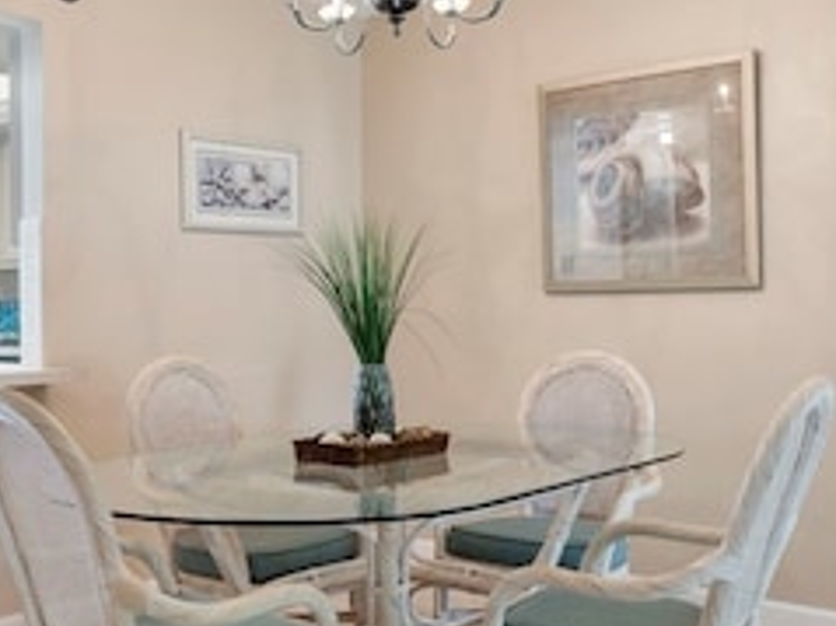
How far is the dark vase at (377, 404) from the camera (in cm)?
267.2
